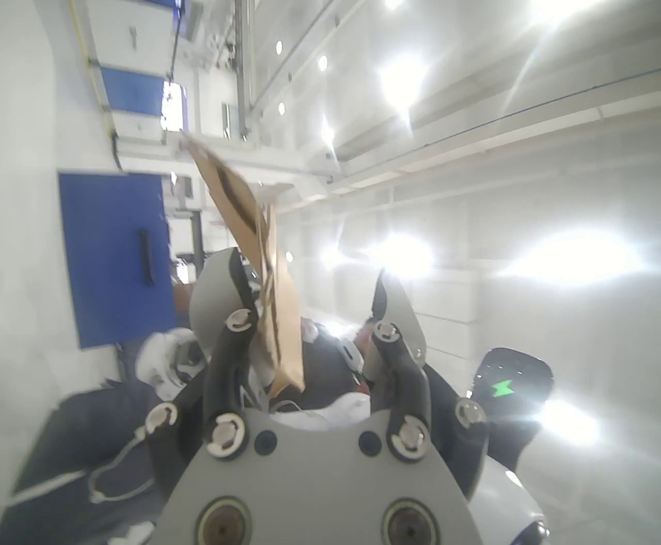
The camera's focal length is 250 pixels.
How far away from the viewer does the spot at pixel (478,21) sit? Reply in plain English.
Answer:
The photo places the spot at pixel (478,21) at a depth of 9.3 ft.
Camera-to-spot at pixel (334,259) range? Reply in plain English.
Answer:
The spot at pixel (334,259) lies at roughly 20.8 ft from the camera.
Would the spot at pixel (221,58) be farther from the viewpoint than the spot at pixel (566,428)? True or false?
Answer:
True
What depth does the camera see the spot at pixel (527,319) at? Reply in plain English.
Answer:
The camera is separated from the spot at pixel (527,319) by 11.8 ft.
The spot at pixel (385,50) and the spot at pixel (367,155): which of them is farther from the lens? Reply in plain English.
Answer:
Of the spot at pixel (385,50) and the spot at pixel (367,155), the camera is farther from the spot at pixel (367,155).
